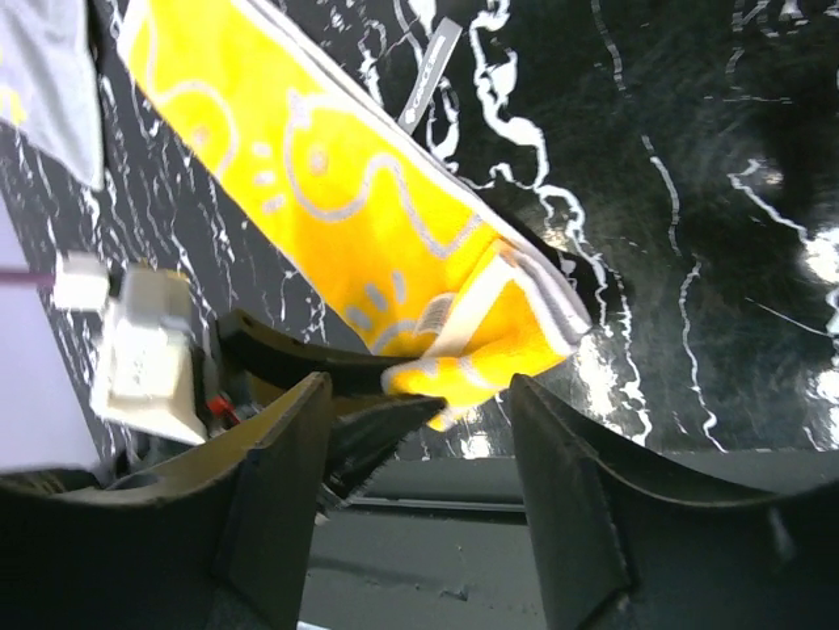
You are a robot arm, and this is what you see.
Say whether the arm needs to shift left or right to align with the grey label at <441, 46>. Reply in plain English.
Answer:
To line up with the grey label at <441, 46>, the gripper must shift right.
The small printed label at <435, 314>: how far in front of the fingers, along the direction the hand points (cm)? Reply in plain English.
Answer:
The forward offset of the small printed label at <435, 314> from the gripper's fingertips along the approach axis is 11.0 cm.
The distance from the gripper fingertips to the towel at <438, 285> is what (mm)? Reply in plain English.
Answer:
Straight-line range from the fingertips to the towel at <438, 285>: 147 mm.
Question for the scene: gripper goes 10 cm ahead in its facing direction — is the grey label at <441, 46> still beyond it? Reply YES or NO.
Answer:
YES.
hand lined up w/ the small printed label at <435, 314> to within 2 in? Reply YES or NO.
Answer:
NO.
